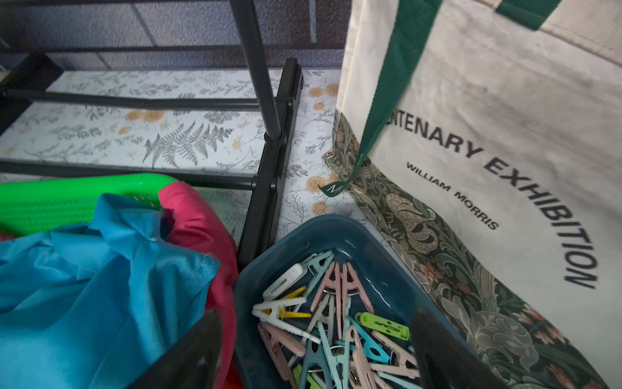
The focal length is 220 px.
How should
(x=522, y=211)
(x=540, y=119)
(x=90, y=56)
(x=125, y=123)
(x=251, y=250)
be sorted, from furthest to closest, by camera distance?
(x=90, y=56), (x=125, y=123), (x=251, y=250), (x=522, y=211), (x=540, y=119)

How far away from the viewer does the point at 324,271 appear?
26.0cm

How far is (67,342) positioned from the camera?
12.9cm

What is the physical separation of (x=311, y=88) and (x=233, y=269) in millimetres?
365

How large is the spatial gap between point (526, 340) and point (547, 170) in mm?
165

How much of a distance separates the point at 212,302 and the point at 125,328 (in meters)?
0.053

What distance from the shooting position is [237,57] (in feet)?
1.675

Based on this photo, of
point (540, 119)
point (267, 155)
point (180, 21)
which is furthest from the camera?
point (180, 21)

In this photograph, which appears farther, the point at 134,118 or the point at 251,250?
the point at 134,118

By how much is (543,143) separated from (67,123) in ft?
2.248

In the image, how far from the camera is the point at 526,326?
19.4cm

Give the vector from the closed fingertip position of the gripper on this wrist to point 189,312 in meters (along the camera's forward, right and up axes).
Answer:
(0.068, -0.094, -0.030)

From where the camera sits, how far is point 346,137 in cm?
28.8

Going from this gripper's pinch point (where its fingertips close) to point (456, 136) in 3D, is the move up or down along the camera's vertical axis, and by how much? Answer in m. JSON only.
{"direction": "up", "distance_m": 0.090}

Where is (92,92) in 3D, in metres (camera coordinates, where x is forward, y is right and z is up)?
(0.465, -0.475, 0.207)

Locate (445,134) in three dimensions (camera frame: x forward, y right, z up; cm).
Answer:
(16.2, 9.8, 4.3)

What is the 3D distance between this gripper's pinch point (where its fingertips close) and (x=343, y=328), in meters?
0.158

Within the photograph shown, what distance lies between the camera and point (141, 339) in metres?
0.144

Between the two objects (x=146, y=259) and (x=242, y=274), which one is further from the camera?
(x=242, y=274)

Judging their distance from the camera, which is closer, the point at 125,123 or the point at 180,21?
the point at 125,123

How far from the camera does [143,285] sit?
0.490ft

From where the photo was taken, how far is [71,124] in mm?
422

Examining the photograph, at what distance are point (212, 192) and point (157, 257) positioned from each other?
0.187 metres

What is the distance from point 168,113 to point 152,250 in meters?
0.361

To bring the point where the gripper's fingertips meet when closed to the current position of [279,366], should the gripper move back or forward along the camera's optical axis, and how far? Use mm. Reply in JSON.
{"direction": "back", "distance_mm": 29}

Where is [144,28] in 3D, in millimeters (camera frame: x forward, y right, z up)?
(469, -366, 337)

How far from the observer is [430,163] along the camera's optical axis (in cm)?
19.0
